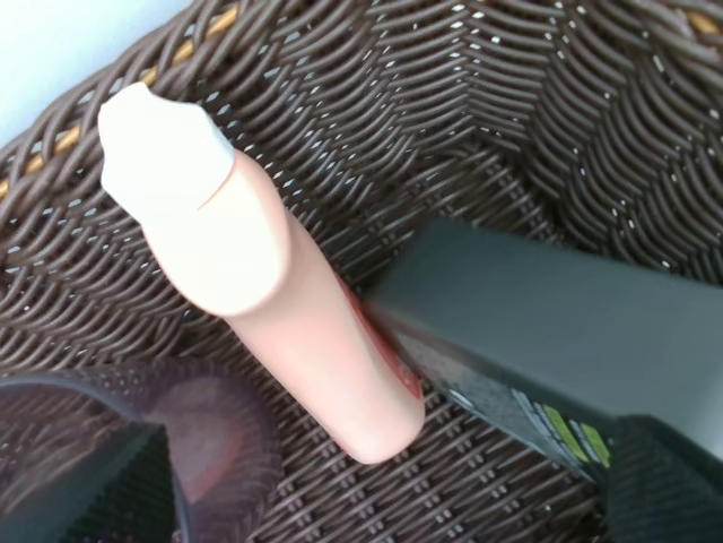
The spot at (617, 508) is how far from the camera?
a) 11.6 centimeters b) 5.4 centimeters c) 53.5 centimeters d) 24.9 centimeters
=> a
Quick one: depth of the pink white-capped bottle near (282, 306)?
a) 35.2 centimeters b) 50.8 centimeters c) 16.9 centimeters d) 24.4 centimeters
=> c
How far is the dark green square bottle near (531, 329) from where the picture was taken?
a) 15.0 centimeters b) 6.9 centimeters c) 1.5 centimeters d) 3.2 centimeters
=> a
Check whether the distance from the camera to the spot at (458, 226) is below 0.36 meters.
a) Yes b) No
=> a
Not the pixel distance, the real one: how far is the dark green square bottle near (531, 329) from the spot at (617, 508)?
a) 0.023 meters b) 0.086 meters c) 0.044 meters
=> c
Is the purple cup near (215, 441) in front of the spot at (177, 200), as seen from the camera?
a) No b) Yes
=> a
